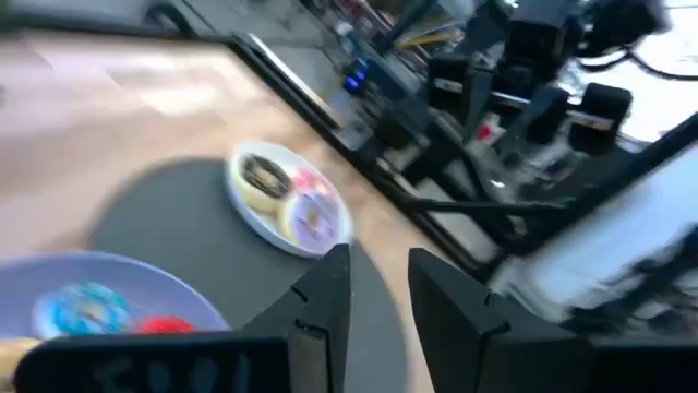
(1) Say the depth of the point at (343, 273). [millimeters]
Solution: 85 mm
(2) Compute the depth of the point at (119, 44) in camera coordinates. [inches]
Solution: 21 in
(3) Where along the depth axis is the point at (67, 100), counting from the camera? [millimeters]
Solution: 379 mm
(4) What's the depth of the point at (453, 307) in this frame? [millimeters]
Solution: 73 mm
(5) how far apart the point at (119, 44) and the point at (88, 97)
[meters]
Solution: 0.17 m
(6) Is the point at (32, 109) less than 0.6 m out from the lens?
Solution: Yes
